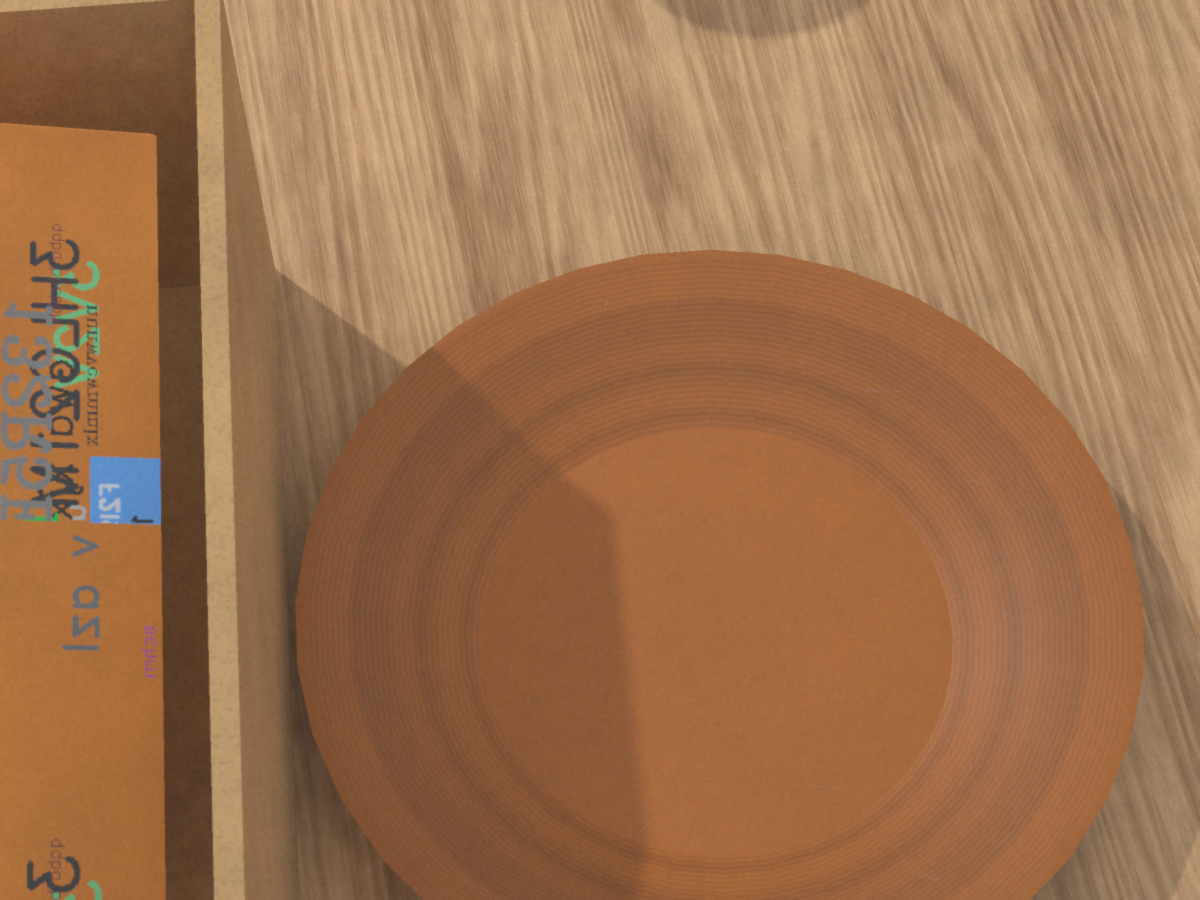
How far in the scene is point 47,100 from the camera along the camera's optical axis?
0.621m

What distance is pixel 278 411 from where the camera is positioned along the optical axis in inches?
26.49

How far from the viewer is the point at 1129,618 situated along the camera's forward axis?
628mm

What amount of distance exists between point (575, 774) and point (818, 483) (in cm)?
10.0

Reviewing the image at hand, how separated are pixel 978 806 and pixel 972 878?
0.020 metres

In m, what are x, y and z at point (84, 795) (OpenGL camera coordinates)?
(-0.102, -0.068, -0.519)

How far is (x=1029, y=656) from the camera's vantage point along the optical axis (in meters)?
0.633

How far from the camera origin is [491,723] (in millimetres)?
631

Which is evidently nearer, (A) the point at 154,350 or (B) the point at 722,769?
(A) the point at 154,350

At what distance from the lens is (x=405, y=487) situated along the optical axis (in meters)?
0.652

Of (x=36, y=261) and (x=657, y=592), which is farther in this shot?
(x=657, y=592)

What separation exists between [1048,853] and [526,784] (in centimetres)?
12.3

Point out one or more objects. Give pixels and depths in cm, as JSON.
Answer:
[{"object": "plate", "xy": [718, 600], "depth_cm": 64.9}]

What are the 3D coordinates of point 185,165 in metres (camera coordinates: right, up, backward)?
(-0.102, 0.070, -0.649)

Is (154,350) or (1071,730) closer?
(154,350)

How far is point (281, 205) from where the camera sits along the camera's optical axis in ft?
2.335

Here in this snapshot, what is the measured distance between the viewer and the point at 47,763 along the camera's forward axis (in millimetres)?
519

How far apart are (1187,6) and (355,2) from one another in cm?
23.7
